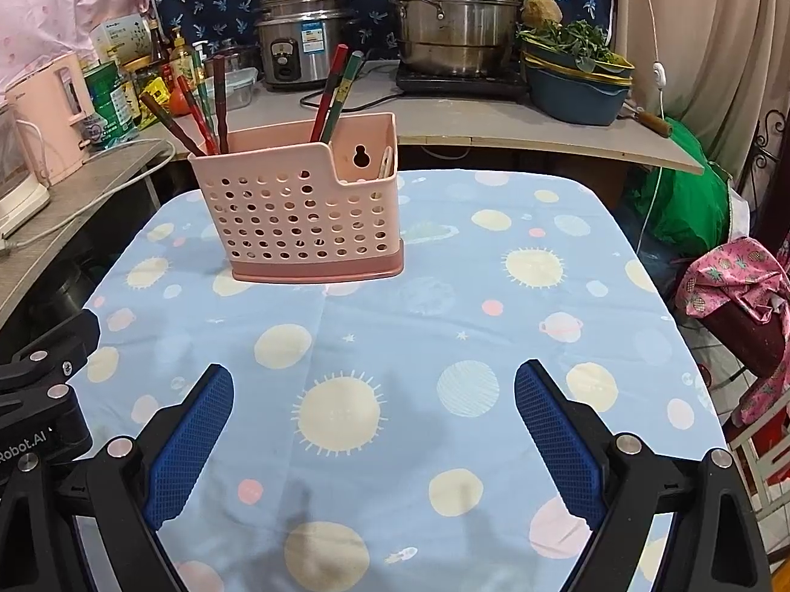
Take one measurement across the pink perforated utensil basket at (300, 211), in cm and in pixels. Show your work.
Real size ≈ 16.0 cm
Edges: (290, 122), (308, 282)
Size in pixels = √((308 − 290)² + (282 − 122)²) = 161 px
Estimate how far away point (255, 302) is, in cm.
36.1
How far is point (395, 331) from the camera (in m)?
0.316
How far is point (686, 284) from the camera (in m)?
0.651
